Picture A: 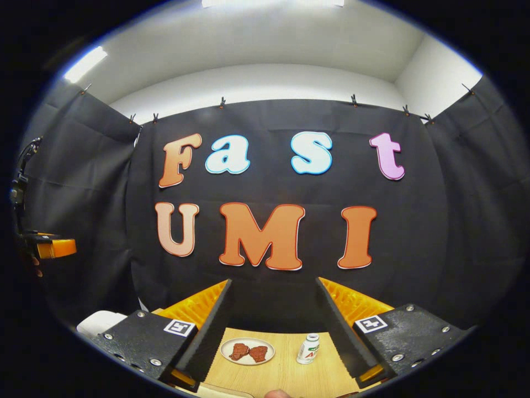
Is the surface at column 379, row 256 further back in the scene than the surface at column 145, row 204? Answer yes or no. No.
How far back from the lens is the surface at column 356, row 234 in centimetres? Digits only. 65.5
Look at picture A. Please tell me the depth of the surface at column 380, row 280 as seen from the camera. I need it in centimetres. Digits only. 59.3
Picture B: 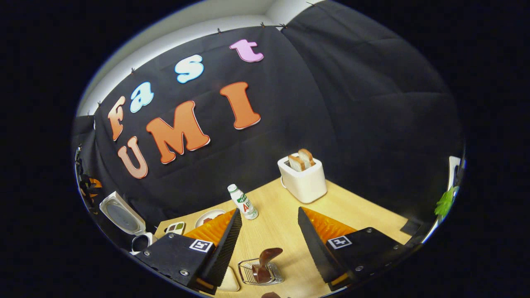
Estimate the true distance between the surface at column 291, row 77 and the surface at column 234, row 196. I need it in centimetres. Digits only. 84.8
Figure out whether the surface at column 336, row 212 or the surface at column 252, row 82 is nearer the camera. surface at column 336, row 212
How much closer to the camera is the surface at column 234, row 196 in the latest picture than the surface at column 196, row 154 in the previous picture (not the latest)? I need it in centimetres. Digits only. 41.4
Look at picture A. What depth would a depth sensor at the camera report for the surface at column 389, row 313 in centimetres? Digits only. 5.9
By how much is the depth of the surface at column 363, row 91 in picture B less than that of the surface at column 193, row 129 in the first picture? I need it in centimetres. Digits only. 44.8
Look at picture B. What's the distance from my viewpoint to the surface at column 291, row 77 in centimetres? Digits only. 73.1
